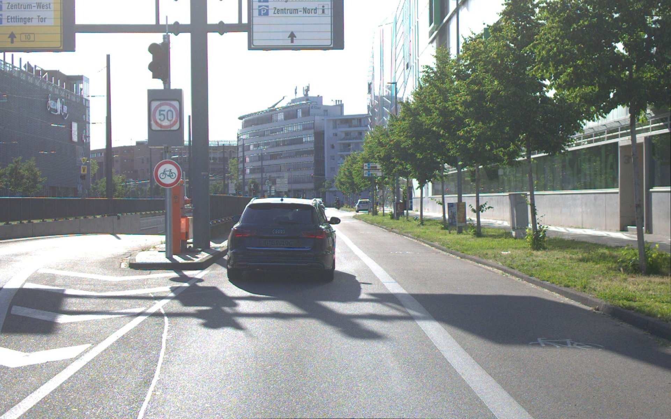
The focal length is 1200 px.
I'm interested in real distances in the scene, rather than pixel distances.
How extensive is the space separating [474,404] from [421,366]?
6.47ft

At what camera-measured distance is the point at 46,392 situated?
9.04 m

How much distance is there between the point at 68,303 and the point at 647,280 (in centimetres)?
901

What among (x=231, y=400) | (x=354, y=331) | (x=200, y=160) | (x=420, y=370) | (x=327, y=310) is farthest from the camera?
(x=200, y=160)

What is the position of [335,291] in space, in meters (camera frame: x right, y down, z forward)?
(0.03, 1.32, 18.57)

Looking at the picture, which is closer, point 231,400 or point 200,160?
point 231,400

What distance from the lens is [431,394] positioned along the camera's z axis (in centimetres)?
937

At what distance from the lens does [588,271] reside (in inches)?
829

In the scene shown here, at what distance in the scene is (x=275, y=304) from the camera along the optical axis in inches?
638

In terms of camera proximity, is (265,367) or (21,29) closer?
(265,367)

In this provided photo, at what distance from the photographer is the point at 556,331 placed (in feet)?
45.0

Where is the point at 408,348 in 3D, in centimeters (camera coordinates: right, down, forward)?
(76, 143, 1199)

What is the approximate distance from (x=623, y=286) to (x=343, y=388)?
917cm

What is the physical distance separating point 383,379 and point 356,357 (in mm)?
1259

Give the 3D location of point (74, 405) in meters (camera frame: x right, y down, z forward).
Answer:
(-1.84, 1.42, 8.51)

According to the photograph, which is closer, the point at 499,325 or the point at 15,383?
the point at 15,383

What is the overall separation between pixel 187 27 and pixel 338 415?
81.1ft

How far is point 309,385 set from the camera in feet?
31.7

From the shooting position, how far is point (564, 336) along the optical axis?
13.3 meters

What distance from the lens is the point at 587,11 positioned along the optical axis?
1992 centimetres

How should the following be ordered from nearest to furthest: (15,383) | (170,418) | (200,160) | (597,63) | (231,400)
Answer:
(170,418) < (231,400) < (15,383) < (597,63) < (200,160)

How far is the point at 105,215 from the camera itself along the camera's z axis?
61.8 m

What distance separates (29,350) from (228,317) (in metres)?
3.67
